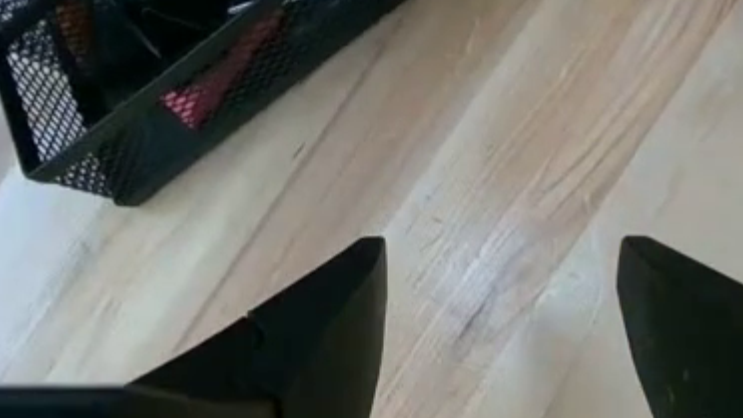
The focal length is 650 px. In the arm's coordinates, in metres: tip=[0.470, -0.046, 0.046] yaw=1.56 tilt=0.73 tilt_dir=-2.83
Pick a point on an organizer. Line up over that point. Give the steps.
Organizer: pixel (146, 51)
Going straight down, the gripper lands at: (548, 301)
Gap right in the picture ≈ -0.120 m
Gap up in the picture ≈ 0.079 m
Picture right, in the arm's axes = (cos(yaw), sin(yaw)) = (cos(1.56), sin(1.56)) = (0.011, 1.000)
Picture up, in the arm's axes = (-sin(yaw), cos(yaw)) = (-1.000, 0.011)
Move = gap right · picture right + gap up · picture up = -0.120 · (0.011, 1.000) + 0.079 · (-1.000, 0.011) = (-0.080, -0.119) m
New position = tip + move = (0.470, -0.046) + (-0.080, -0.119) = (0.390, -0.165) m
Length of the move = √((-0.080)² + (-0.119)²) = 0.143 m
Already lined up (within 0.02 m)? 0.143 ≥ 0.02, so no
